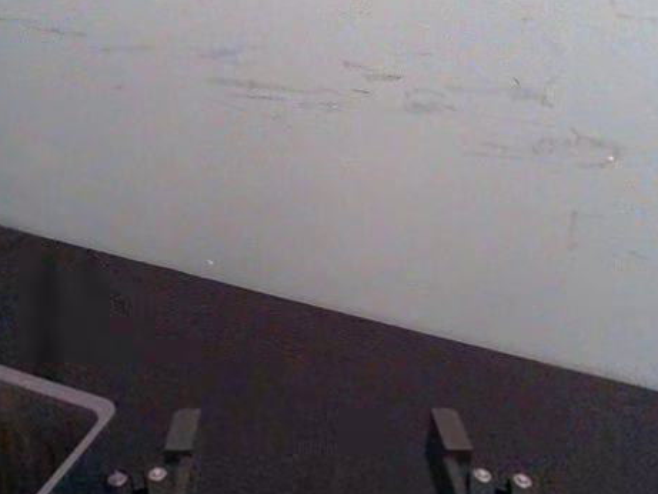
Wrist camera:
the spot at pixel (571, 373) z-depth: 39.8 centimeters
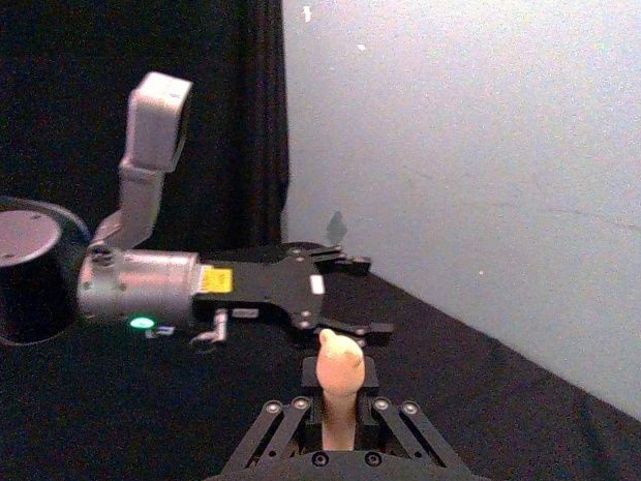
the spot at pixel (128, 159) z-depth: 21.9 centimeters
